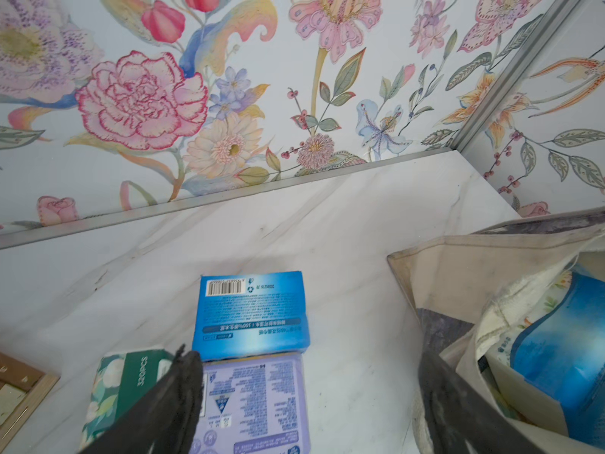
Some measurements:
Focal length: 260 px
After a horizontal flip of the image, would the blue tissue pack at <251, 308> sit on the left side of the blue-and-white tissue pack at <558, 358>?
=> no
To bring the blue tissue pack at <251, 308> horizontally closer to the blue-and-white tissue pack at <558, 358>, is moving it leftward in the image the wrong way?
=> yes
